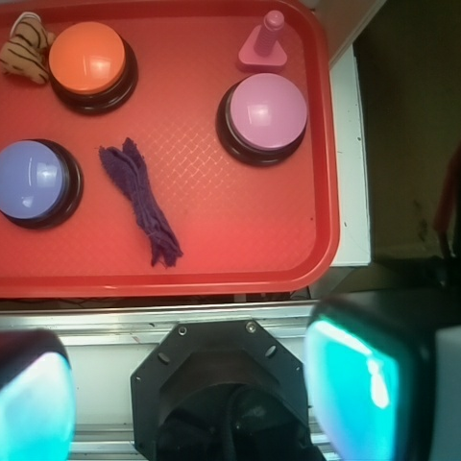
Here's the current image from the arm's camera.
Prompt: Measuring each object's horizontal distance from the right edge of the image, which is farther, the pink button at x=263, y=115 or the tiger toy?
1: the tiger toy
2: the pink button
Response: 1

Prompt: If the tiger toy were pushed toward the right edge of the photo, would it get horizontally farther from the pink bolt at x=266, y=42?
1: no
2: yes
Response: 1

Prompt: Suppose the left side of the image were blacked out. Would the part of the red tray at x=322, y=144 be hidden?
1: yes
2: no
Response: 2

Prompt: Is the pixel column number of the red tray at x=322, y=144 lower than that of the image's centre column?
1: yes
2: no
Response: 2

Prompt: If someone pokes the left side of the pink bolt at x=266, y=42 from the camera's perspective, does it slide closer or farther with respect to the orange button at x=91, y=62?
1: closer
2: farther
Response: 2

